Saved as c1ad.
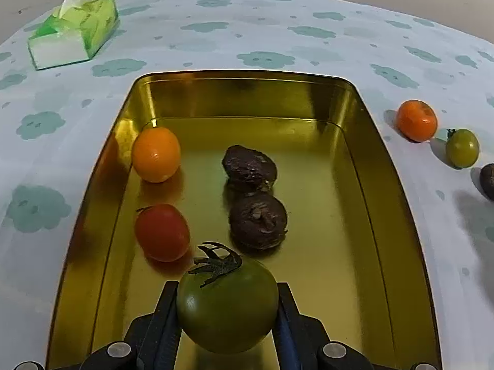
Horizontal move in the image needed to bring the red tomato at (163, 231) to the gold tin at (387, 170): right.
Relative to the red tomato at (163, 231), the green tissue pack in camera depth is farther.
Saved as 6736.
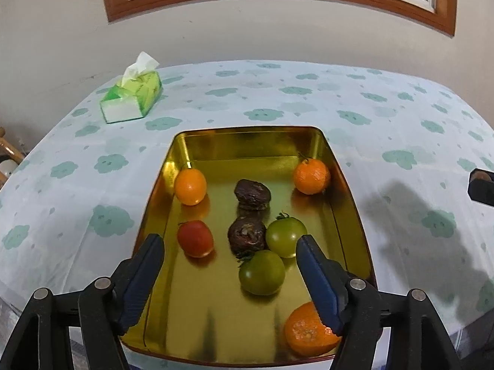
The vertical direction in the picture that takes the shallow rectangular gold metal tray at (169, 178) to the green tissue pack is up.
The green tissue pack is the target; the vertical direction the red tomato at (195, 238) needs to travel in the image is up.
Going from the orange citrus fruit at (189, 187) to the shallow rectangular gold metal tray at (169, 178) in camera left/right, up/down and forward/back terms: 1.0 inches to the left, 0.3 inches up and 0.3 inches forward.
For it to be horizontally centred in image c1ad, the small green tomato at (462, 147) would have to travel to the left.
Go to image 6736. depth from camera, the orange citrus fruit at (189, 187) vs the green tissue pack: closer
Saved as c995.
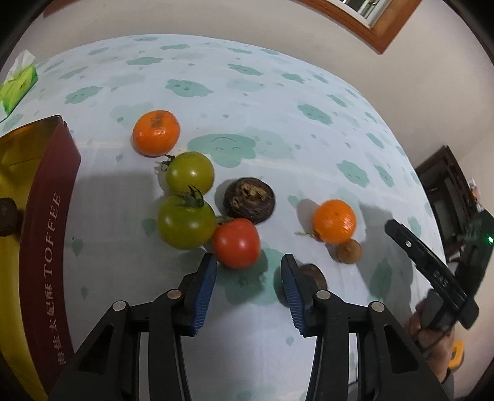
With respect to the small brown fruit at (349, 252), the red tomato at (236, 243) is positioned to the left in the frame.
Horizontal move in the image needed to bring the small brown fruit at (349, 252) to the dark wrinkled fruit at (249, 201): left.
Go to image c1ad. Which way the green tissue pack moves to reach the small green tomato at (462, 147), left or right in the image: right.
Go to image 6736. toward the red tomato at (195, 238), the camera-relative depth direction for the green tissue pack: closer
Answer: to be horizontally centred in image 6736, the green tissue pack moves right.
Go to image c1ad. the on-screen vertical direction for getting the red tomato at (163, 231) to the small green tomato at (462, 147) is up
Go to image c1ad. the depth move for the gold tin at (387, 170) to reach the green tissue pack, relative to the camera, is farther
